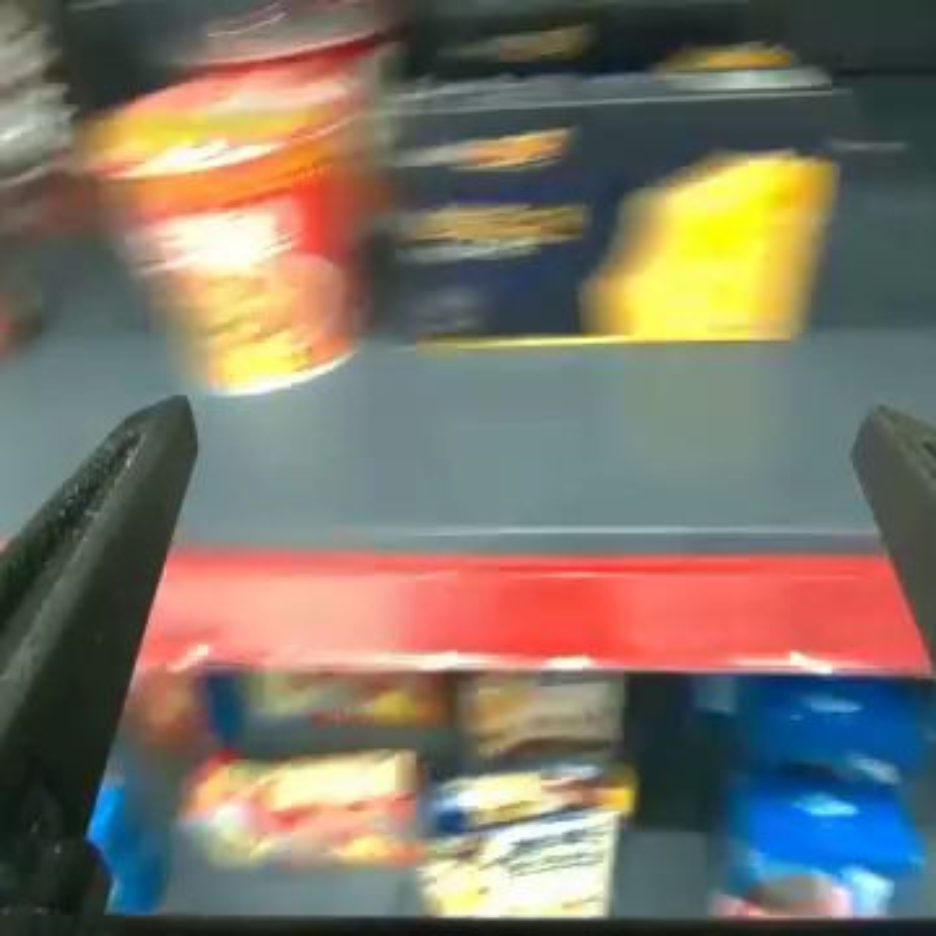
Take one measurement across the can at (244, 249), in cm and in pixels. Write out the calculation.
Physical size ≈ 12.6 cm
Endpoints: (217, 75), (266, 388)
Apparent size = √((266 − 217)² + (388 − 75)²) = 317 px
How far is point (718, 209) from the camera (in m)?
0.328
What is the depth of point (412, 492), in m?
0.309
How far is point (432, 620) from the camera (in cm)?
29.6
